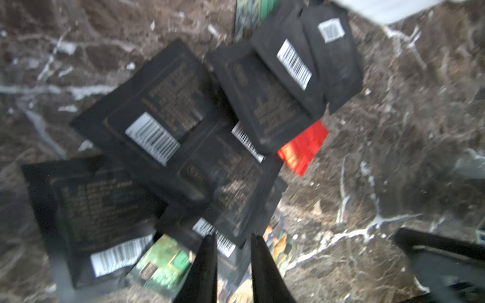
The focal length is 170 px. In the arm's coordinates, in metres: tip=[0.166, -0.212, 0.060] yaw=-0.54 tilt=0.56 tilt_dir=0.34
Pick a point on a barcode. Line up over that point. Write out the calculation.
Barcode: at (147, 133)
Spot straight below the gripper: (224, 221)
Error right in the picture ≈ -0.047 m
Error up in the picture ≈ 0.058 m
Picture right, in the arm's axes = (cos(yaw), sin(yaw)) = (cos(-0.54), sin(-0.54)) = (0.858, -0.514)
Picture up, in the arm's axes = (-sin(yaw), cos(yaw)) = (0.514, 0.858)
Move = error right × picture right + error up × picture up = -0.047 × (0.858, -0.514) + 0.058 × (0.514, 0.858) = (-0.011, 0.074) m
New position = tip + move = (0.166, -0.212) + (-0.011, 0.074) = (0.155, -0.138) m
Distance to move = √((-0.011)² + 0.074²) = 0.075 m
Lined up already (within 0.02 m)? 0.075 ≥ 0.02, so no
